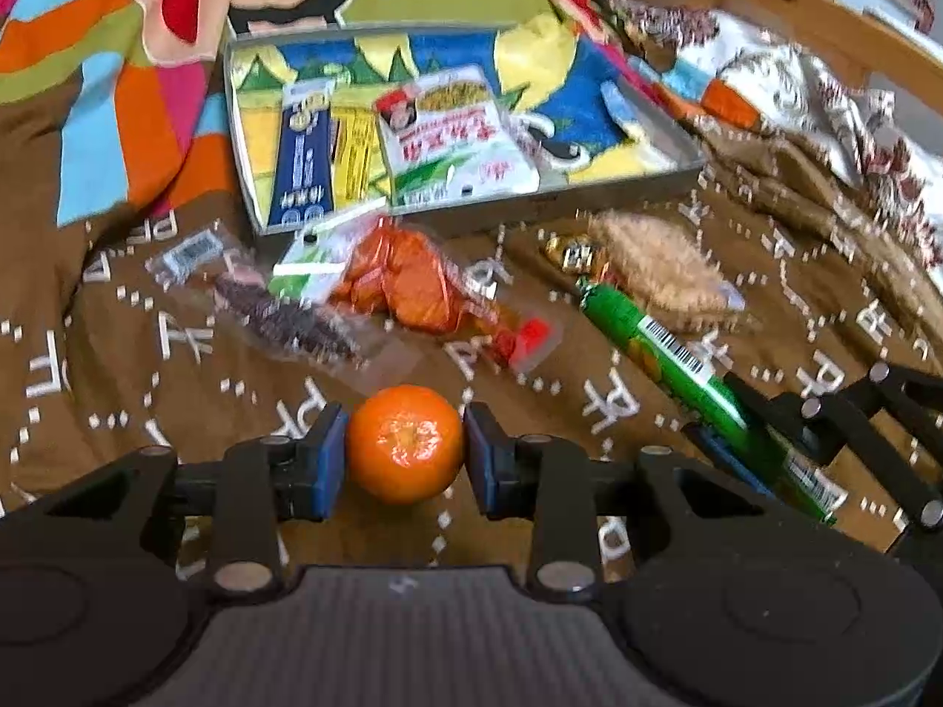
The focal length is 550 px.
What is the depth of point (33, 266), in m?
0.206
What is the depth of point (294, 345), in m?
0.241
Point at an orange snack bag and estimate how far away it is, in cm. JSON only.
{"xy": [417, 281], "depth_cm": 27.0}
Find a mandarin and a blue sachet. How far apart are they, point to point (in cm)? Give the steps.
Mandarin: pixel (405, 453), depth ≈ 13.1 cm
Blue sachet: pixel (302, 163), depth ≈ 35.0 cm
Difference across the image ≈ 13.9 cm
Depth difference = 35.0 - 13.1 = 21.9 cm
Distance = sqrt(difference across the image^2 + depth difference^2) = sqrt(13.9^2 + 21.9^2) = 25.9 cm
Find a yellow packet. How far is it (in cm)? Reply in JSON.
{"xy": [355, 152], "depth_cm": 37.1}
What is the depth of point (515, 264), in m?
0.330
